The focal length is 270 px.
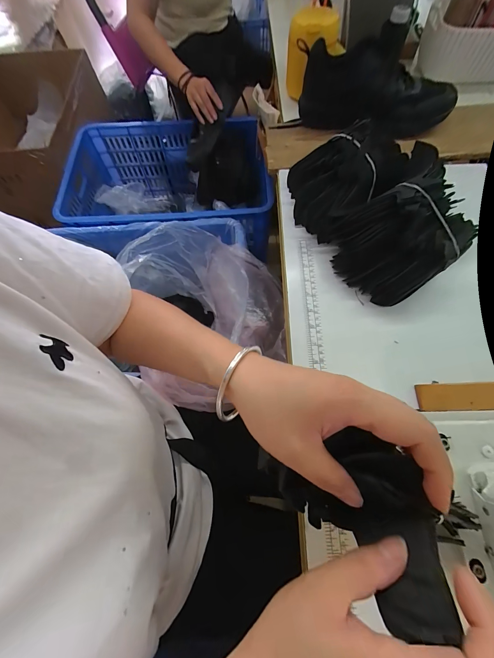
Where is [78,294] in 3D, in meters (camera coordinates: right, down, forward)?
(-0.144, -0.029, 0.234)

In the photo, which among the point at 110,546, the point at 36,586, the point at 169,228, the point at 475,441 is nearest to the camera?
the point at 36,586

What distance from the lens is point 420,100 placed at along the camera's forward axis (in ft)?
1.570

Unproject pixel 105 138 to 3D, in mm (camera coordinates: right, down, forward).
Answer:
(-461, -622, 891)

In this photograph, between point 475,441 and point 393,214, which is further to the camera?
point 393,214

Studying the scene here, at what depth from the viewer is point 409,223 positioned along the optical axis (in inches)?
13.51

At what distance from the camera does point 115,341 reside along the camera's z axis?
0.309m

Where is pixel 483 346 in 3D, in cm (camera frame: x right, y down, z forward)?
(30.7, 2.2, 35.4)

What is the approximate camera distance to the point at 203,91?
0.690 meters

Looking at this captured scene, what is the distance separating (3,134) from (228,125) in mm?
955

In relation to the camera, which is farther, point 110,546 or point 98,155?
point 98,155

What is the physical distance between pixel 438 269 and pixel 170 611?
0.575 metres

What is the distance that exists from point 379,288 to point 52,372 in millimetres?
371

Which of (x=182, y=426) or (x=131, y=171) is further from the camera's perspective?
(x=131, y=171)

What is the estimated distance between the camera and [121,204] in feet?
2.859

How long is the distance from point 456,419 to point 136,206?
970 millimetres

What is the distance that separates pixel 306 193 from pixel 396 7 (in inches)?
17.83

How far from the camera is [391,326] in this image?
37.7cm

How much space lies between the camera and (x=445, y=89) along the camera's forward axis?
47.5 centimetres

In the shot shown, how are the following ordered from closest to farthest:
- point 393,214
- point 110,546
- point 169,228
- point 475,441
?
point 110,546, point 475,441, point 393,214, point 169,228

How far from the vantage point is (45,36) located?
1.247m

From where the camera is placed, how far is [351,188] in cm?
39.3

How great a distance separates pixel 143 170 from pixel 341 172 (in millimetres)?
880
